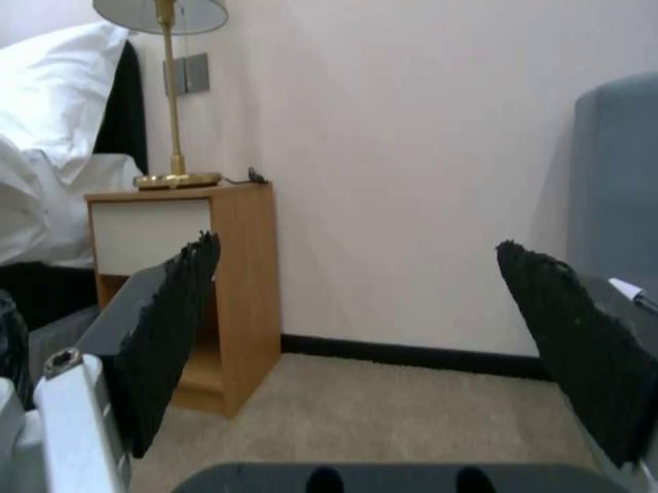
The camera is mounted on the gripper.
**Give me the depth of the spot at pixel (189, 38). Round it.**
1.11 m

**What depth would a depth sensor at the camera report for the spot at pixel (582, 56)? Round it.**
0.80 m

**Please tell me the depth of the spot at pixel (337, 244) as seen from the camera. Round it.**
1.05 m

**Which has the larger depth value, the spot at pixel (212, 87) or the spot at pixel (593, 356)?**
the spot at pixel (212, 87)

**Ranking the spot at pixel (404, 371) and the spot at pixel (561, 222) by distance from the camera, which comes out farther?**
the spot at pixel (404, 371)

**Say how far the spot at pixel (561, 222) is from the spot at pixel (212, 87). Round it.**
1.08 m

